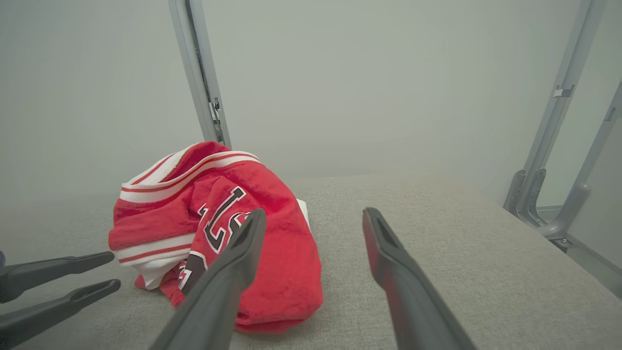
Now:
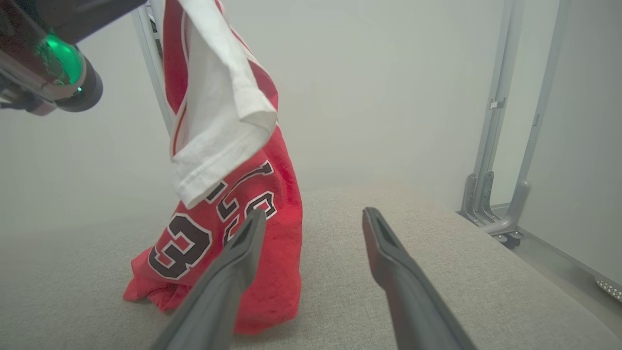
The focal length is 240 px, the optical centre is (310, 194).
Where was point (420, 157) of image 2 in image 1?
[465, 146]
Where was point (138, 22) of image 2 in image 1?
out of view
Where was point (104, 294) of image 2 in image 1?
[115, 277]
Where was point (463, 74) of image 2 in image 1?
[529, 53]
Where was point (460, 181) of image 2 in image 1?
[506, 177]
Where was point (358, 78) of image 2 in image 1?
[406, 51]
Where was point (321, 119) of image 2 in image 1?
[358, 96]
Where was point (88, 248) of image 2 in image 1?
[104, 221]
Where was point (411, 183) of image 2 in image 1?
[451, 174]
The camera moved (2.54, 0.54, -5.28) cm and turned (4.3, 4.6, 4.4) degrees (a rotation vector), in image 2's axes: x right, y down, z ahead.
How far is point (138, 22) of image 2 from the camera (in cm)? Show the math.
In image 1: out of view, so can't triangulate
Depth by eye ≈ 58.8 cm
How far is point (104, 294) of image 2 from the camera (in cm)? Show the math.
In image 1: (115, 277)
Lens distortion: too large to triangulate
Depth by eye ≈ 28.4 cm
